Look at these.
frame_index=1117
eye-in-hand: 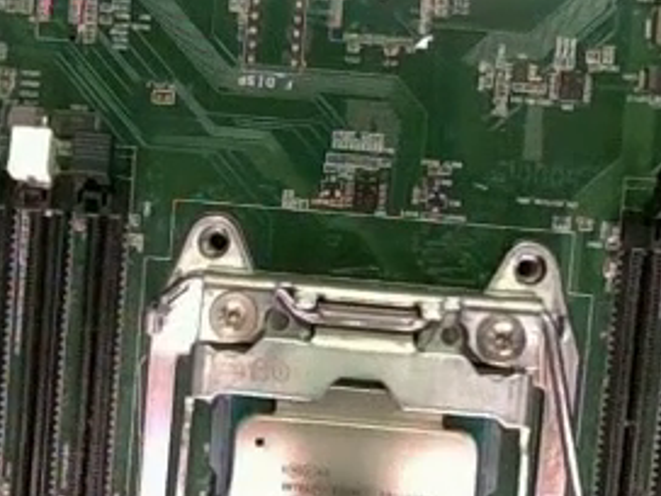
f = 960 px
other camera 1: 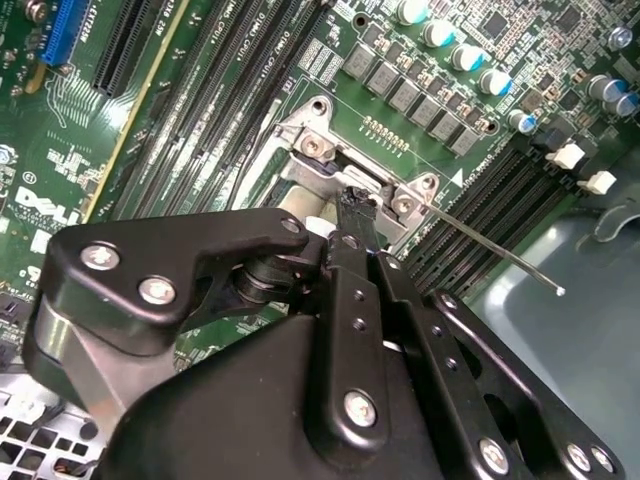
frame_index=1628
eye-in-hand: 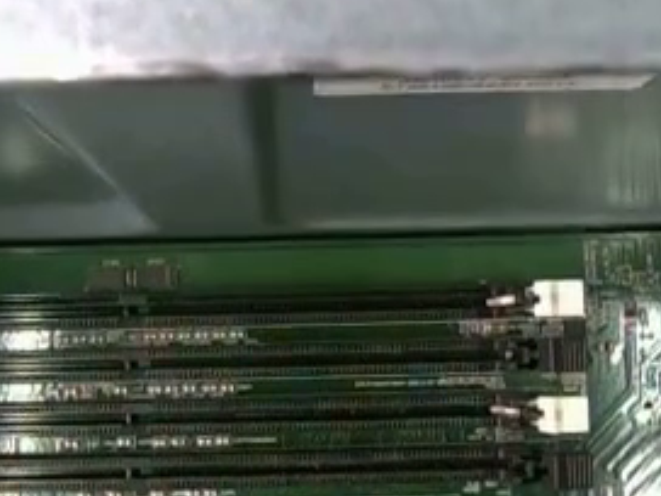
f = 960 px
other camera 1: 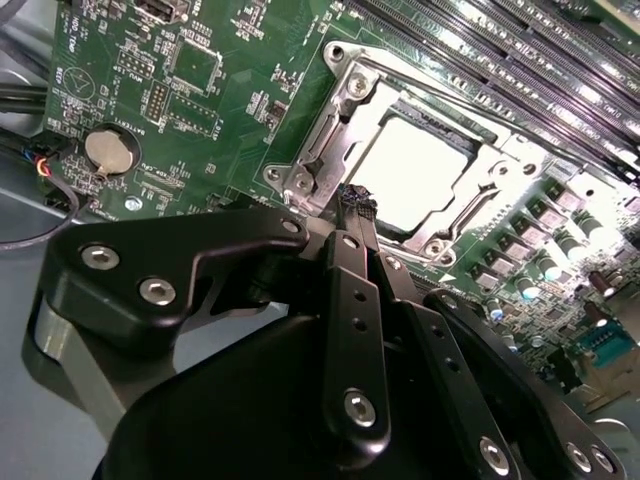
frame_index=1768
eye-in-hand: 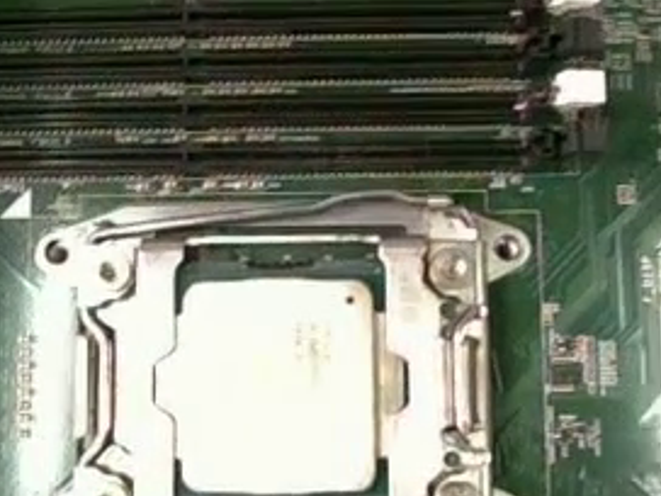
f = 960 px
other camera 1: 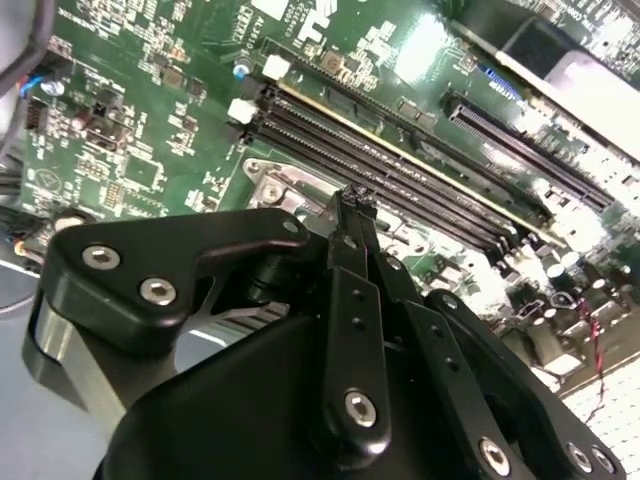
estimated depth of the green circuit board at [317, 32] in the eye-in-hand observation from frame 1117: 17.1 cm
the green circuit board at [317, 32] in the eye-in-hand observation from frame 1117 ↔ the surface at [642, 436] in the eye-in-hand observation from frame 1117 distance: 9.1 cm
